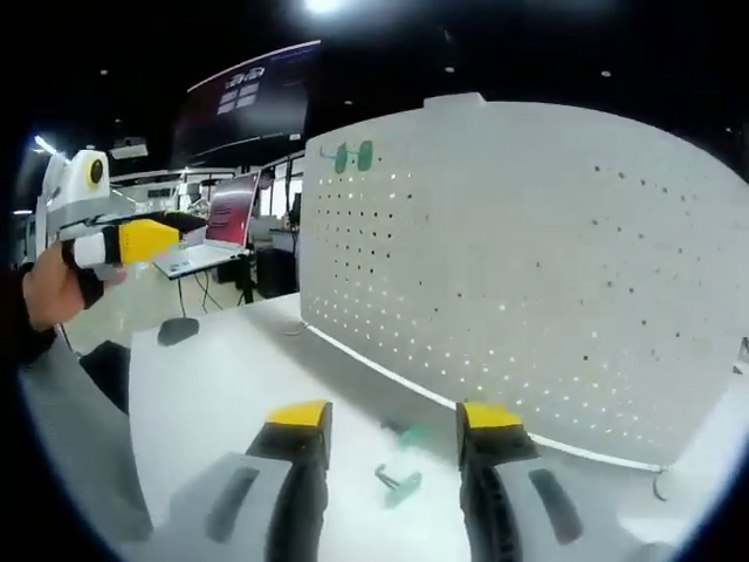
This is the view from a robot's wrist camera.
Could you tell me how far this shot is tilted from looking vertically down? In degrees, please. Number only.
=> 75
